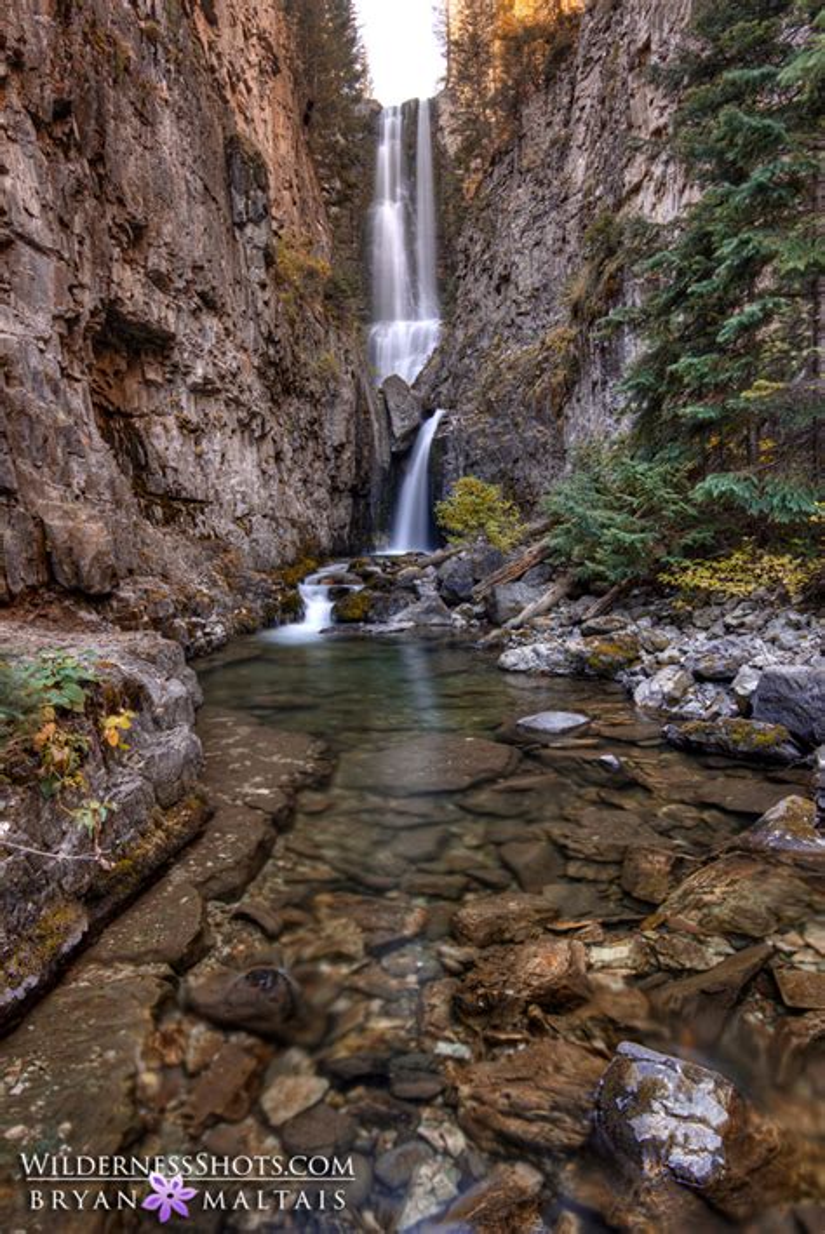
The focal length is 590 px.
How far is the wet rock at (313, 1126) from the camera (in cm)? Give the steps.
Edges: (280, 1131), (355, 1131)
True span: about 26.7 cm
Span in the image = 355 - 280 = 75 px
Depth = focal length * true span / span in the image = 590 * 26.7 / 75 = 210.0 cm
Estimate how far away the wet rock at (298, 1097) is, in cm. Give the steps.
Edges: (264, 1117), (325, 1079)
True span: about 27.3 cm
Span in the image = sqrt((325 - 264)^2 + (1117 - 1079)^2) = 72 px
Depth = focal length * true span / span in the image = 590 * 27.3 / 72 = 223.7 cm
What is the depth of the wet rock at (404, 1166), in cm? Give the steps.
Edges: (422, 1141), (384, 1188)
True span: about 20.3 cm
Span in the image = sqrt((422 - 384)^2 + (1188 - 1141)^2) = 60 px
Depth = focal length * true span / span in the image = 590 * 20.3 / 60 = 199.6 cm
